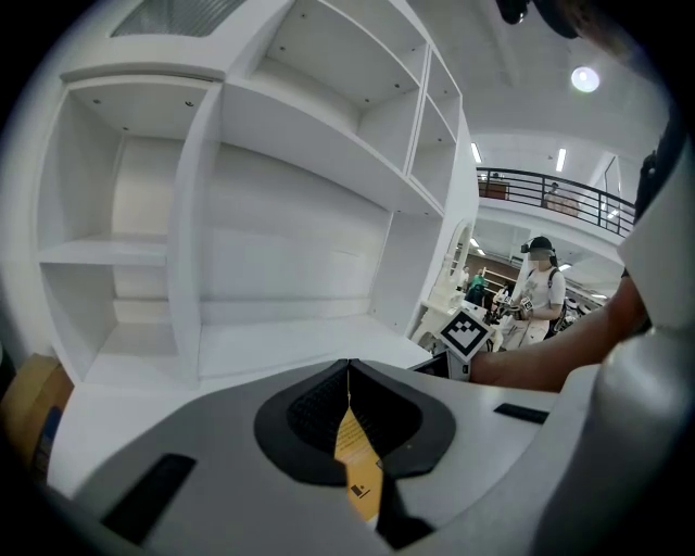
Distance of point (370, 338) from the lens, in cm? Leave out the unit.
60.0
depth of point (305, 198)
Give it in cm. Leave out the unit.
48.1
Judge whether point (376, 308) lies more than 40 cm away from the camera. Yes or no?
yes
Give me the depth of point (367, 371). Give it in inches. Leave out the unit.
3.3
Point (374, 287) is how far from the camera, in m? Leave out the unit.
0.812
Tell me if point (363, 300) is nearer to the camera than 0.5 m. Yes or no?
no
